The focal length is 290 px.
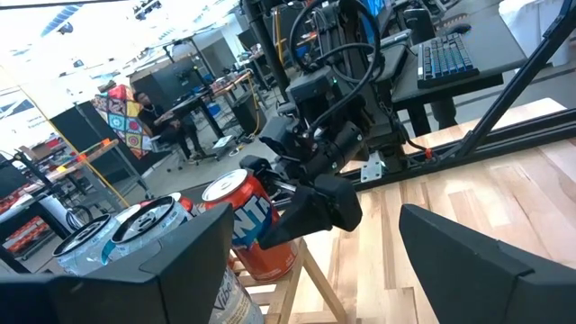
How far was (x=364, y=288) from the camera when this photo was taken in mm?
465

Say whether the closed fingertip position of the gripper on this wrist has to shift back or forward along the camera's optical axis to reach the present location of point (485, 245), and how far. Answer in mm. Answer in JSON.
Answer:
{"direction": "back", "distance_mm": 39}

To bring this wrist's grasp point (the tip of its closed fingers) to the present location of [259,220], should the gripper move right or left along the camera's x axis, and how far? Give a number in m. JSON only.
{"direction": "left", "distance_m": 0.042}

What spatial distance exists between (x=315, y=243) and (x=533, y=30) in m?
2.897

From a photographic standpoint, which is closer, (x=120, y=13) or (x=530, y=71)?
(x=530, y=71)

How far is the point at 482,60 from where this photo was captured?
83.4cm

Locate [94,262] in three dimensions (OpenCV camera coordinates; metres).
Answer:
(-0.170, 0.085, 0.251)

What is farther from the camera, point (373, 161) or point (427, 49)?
point (427, 49)

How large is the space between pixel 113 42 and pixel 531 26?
5.361 m

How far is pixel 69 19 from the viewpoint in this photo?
4.233m

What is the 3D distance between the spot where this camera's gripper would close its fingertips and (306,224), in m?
0.210

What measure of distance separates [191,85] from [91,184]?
1.944m

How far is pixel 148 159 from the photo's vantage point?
15.684 feet

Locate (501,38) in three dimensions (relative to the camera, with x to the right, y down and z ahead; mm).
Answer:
(674, -403, 918)

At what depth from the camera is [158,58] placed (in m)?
4.878

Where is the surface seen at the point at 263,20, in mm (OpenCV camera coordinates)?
(-98, -519, 1044)

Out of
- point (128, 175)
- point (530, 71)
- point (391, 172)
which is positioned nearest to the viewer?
point (530, 71)

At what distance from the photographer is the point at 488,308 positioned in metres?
0.065

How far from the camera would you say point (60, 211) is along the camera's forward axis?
279.0 cm

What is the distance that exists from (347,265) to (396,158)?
0.268 metres

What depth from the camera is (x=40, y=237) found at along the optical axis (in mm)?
3333

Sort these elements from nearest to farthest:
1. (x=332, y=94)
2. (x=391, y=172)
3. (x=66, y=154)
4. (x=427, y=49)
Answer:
(x=332, y=94), (x=391, y=172), (x=427, y=49), (x=66, y=154)

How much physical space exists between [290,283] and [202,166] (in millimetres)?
4252

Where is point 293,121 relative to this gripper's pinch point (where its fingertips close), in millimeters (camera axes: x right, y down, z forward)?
(-6, -66, 213)

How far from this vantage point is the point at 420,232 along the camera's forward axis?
0.298 feet

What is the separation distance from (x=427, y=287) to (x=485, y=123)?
58.6cm

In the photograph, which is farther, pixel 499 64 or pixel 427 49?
pixel 427 49
